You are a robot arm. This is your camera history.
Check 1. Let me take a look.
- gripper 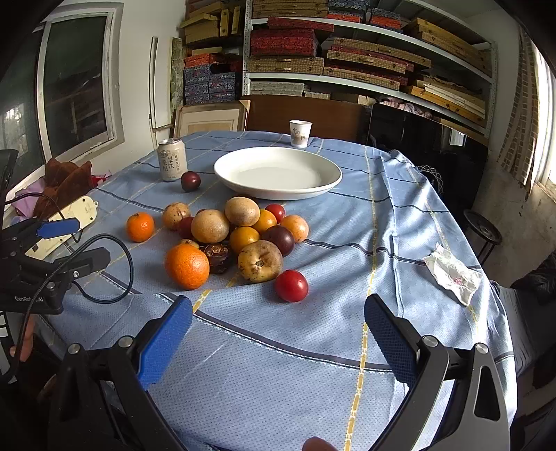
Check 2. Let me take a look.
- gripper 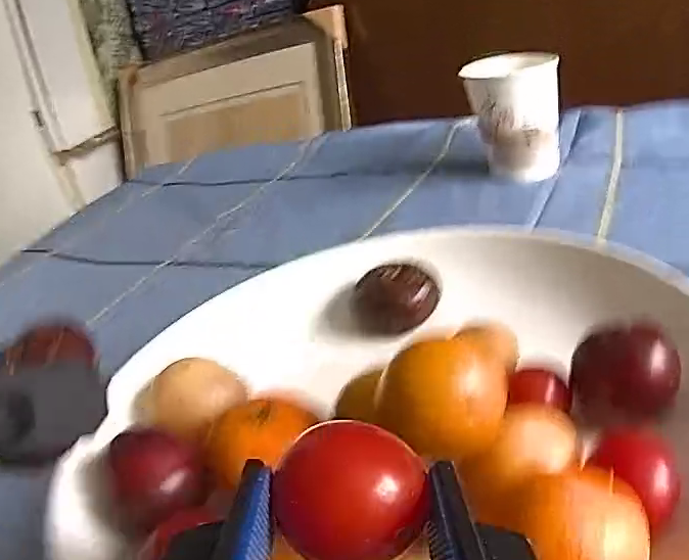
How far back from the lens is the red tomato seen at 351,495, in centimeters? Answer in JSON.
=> {"estimate_cm": 10.7}
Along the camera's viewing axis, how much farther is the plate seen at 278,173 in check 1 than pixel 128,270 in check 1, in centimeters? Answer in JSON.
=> {"estimate_cm": 23.7}
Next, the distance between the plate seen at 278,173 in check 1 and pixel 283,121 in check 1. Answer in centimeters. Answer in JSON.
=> {"estimate_cm": 114.4}
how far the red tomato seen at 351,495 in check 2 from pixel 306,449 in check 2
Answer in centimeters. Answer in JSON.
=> {"estimate_cm": 1.3}
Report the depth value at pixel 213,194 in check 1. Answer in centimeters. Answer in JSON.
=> {"estimate_cm": 38.3}
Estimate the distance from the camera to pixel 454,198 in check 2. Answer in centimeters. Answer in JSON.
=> {"estimate_cm": 45.6}
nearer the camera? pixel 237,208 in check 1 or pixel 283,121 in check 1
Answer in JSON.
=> {"estimate": "pixel 237,208 in check 1"}
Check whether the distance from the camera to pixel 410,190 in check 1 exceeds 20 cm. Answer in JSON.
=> {"estimate": true}
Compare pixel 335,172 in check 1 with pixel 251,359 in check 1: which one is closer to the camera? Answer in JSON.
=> {"estimate": "pixel 251,359 in check 1"}
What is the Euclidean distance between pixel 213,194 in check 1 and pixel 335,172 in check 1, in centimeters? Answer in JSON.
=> {"estimate_cm": 24.9}
